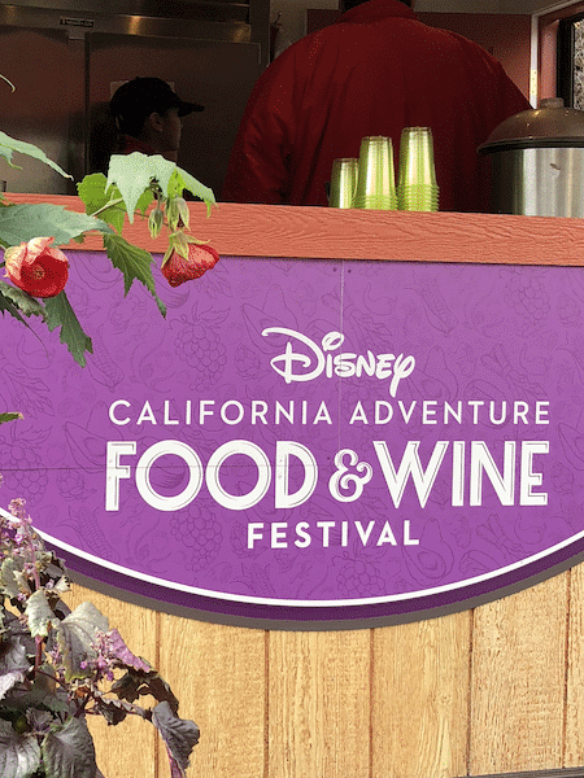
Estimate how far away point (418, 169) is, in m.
2.291
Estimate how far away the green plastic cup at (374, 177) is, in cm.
226.7
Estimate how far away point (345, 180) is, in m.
2.387
